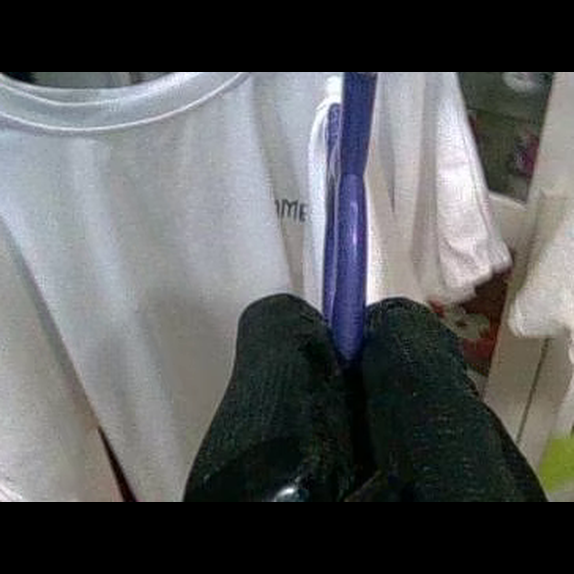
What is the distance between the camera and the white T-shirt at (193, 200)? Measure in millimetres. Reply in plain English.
I'd estimate 421mm.
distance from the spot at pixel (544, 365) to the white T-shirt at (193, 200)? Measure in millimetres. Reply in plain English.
They're about 581mm apart.
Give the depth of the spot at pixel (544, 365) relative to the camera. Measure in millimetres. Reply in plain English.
It's 820mm away.
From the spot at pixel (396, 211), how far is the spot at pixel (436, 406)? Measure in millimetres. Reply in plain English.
Roughly 416mm.
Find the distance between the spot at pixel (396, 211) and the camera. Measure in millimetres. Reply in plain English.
Close to 474mm.
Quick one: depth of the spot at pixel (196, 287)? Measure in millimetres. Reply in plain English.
Close to 455mm.
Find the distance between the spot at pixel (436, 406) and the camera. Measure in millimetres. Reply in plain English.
It's about 68mm away.
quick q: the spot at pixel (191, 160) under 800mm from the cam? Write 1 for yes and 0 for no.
1
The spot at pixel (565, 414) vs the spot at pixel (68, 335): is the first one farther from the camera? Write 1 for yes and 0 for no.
1
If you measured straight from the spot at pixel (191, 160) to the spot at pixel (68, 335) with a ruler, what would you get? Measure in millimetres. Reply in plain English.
Estimated: 140mm.
